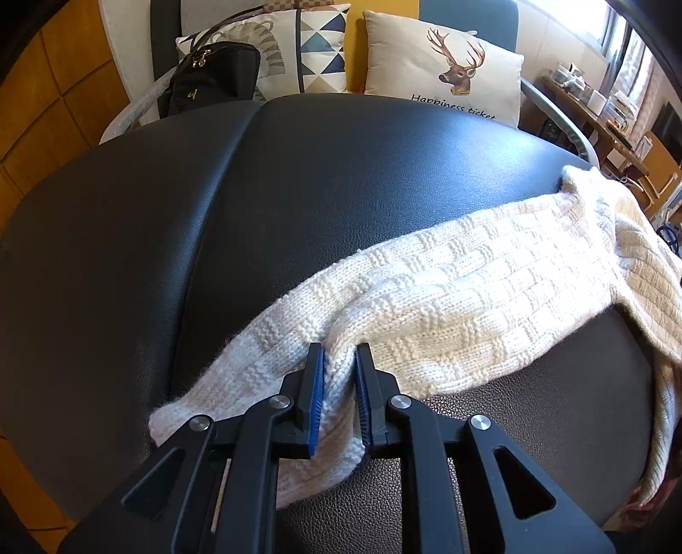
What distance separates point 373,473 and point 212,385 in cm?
10.5

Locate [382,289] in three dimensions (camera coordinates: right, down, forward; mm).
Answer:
(25, 2, 131)

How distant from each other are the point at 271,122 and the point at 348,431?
336mm

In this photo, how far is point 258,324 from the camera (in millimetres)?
133

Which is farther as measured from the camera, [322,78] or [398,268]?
[322,78]

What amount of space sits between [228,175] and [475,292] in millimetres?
244

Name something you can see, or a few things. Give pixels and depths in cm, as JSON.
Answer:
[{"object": "dark leather seat", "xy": [299, 192], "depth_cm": 22.2}, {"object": "black bag", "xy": [213, 77], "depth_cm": 45.9}]

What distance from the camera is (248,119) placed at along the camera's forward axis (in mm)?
291

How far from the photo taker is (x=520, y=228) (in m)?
0.17

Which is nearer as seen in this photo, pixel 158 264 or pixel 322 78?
pixel 158 264

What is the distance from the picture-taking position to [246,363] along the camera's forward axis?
0.13 metres

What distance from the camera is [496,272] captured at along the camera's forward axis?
0.474 ft

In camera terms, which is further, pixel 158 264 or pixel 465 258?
pixel 158 264

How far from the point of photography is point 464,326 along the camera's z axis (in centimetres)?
12.6

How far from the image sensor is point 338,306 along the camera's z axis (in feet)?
0.44

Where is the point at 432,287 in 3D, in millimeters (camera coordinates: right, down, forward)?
(52, 1, 131)

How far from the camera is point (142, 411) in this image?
13.3 centimetres

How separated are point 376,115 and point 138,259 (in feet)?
1.02
